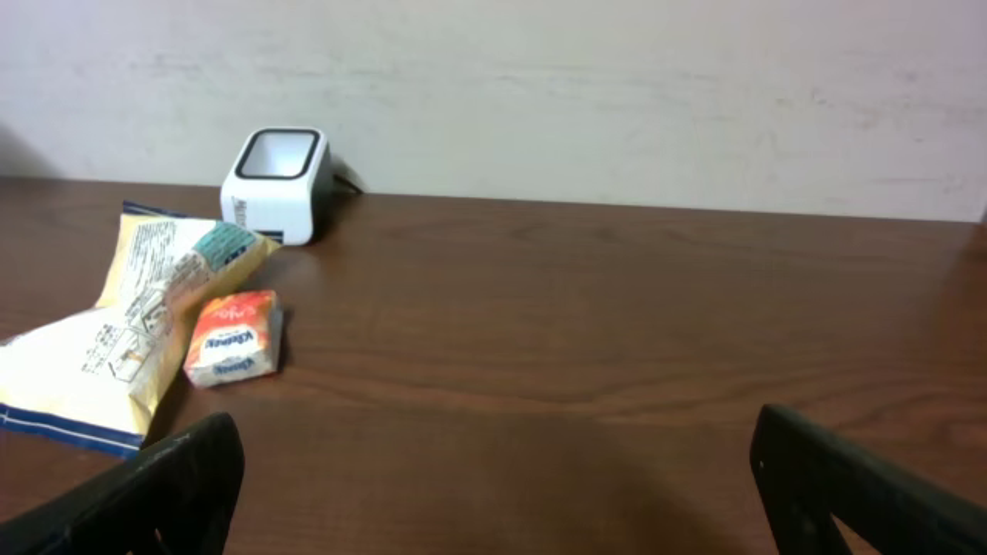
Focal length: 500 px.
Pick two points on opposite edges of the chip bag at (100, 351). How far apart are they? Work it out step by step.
True size ≈ 18.3 cm
Opposite edges: (43, 435), (192, 219)
Size in the image = √((192 − 43)² + (435 − 219)²) = 262 px
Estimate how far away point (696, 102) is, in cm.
53.7
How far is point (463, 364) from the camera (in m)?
0.357
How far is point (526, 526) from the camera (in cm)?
25.3
